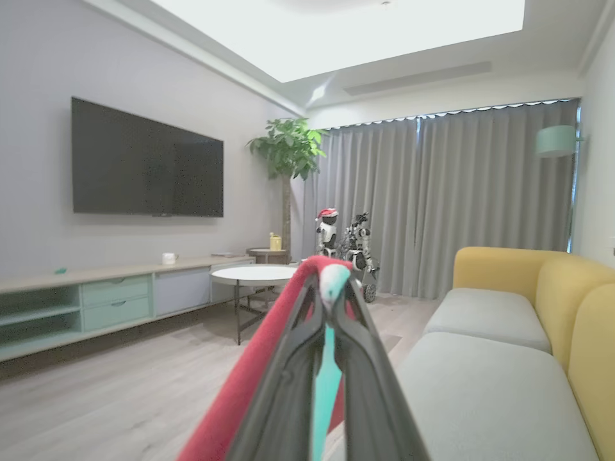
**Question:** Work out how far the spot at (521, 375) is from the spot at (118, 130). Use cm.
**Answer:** Just about 266 centimetres.

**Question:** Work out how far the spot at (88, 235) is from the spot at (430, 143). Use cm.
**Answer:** Just about 336 centimetres.

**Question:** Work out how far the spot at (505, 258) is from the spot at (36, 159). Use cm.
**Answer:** Just about 324 centimetres.

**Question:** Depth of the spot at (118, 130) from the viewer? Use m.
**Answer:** 2.27 metres or so.

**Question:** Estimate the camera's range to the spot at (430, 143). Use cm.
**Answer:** Looks like 361 centimetres.

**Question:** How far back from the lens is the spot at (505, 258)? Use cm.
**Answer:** Close to 239 centimetres.

